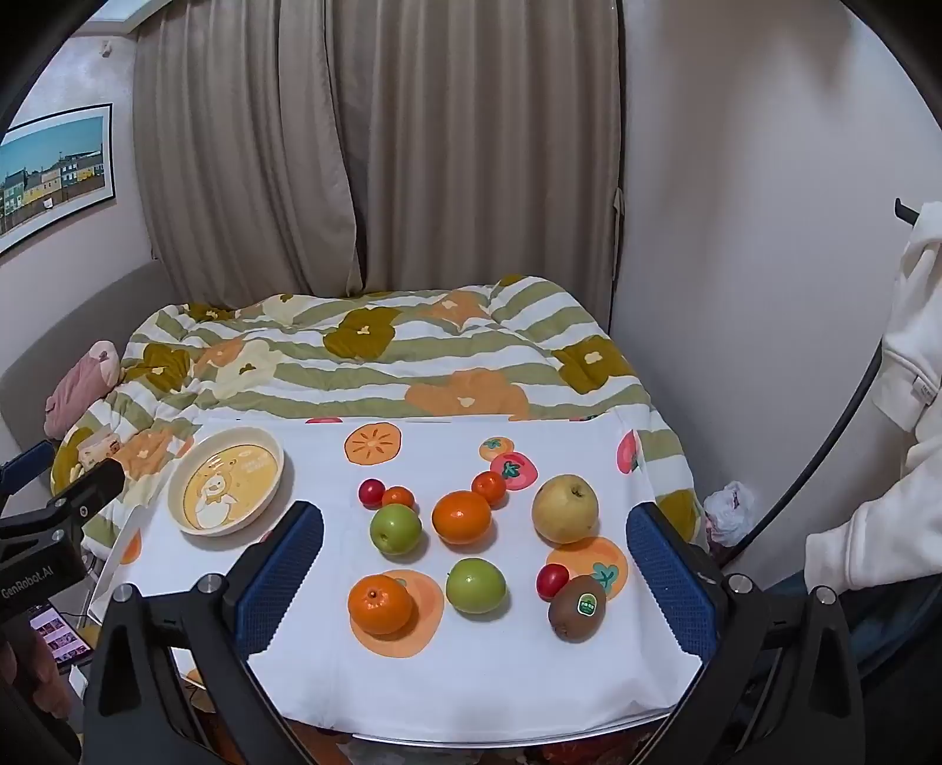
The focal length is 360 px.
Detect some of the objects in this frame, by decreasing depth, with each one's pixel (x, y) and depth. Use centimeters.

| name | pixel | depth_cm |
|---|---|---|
| striped floral blanket | [517, 348] | 94.9 |
| white plastic bag | [729, 510] | 64.5 |
| red cherry tomato | [371, 492] | 39.3 |
| red cherry tomato | [490, 485] | 39.2 |
| red cherry tomato | [401, 495] | 37.9 |
| orange tangerine | [460, 517] | 34.1 |
| green apple | [565, 509] | 33.3 |
| green apple | [395, 529] | 33.1 |
| red cherry tomato | [552, 577] | 30.5 |
| green apple | [474, 585] | 28.0 |
| orange tangerine | [380, 605] | 27.1 |
| brown kiwi | [577, 611] | 26.2 |

